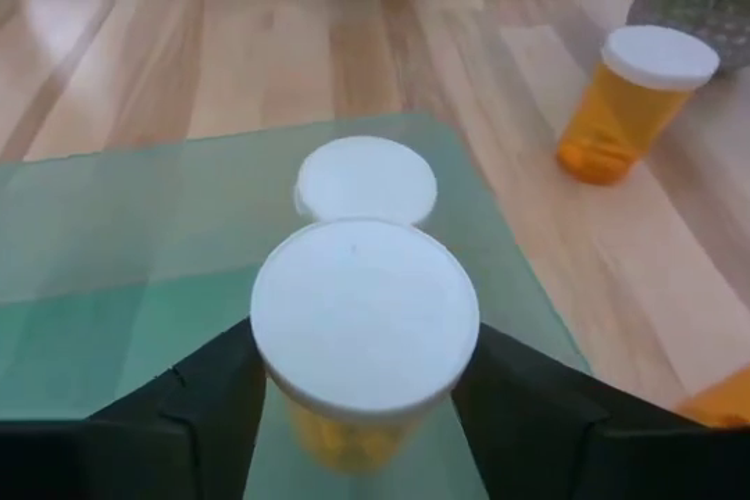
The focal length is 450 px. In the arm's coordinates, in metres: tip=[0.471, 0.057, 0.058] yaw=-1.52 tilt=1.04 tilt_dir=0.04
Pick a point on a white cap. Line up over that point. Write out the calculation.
White cap: pixel (365, 307)
Going straight down, the gripper lands at: (359, 329)
Error right in the picture: about -0.002 m
Error up in the picture: about -0.010 m (as if seen from straight overhead; perspective puts the point's pixel above the landing spot)
Picture right, in the arm's axes = (cos(yaw), sin(yaw)) = (cos(-1.52), sin(-1.52)) = (0.051, -0.999)
Picture up, in the arm's axes = (-sin(yaw), cos(yaw)) = (0.999, 0.051)
Move = error right * picture right + error up * picture up = -0.002 * (0.051, -0.999) + (-0.010) * (0.999, 0.051) = (-0.010, 0.001) m
Target = tip + move = (0.471, 0.057) + (-0.010, 0.001) = (0.461, 0.058) m
Distance to move = sqrt((-0.010)^2 + 0.001^2) = 0.010 m
Lined up already (within 0.02 m)? 0.010 < 0.02, so yes
